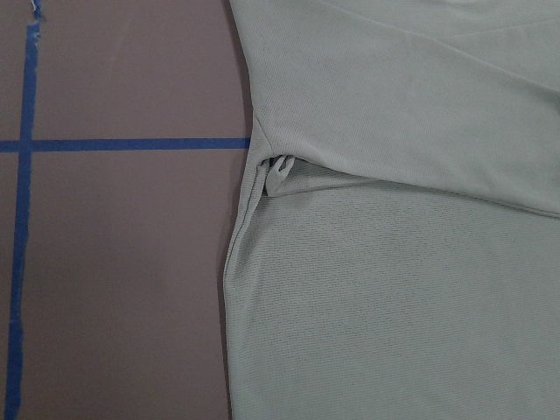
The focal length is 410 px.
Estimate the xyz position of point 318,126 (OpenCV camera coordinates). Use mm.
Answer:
(35, -79, 376)

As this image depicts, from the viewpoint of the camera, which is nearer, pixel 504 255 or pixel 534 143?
pixel 504 255

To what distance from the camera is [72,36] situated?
0.354 metres

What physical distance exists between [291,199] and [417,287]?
0.438 feet

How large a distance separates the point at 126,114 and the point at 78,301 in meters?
0.157

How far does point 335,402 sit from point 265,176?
19.3cm

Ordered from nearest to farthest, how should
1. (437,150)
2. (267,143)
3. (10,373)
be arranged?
(10,373), (267,143), (437,150)

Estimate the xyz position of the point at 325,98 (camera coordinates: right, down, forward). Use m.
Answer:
(0.042, -0.108, 0.384)

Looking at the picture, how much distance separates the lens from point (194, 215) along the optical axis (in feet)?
1.103

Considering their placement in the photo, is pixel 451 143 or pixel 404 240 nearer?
pixel 404 240

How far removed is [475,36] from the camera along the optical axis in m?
0.439

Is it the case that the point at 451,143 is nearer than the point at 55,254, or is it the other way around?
the point at 55,254

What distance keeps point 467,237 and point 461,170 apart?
0.066 metres

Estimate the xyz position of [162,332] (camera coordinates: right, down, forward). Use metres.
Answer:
(-0.090, 0.091, 0.311)

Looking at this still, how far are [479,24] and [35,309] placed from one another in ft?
1.663

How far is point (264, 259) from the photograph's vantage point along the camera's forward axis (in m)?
0.337

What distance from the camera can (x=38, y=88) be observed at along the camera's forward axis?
0.337m

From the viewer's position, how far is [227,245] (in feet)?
1.100

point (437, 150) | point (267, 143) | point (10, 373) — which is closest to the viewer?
point (10, 373)

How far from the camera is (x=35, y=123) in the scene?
33.0cm

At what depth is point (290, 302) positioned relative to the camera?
33.2 cm

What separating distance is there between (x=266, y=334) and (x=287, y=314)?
0.91 inches

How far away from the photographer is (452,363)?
13.50 inches
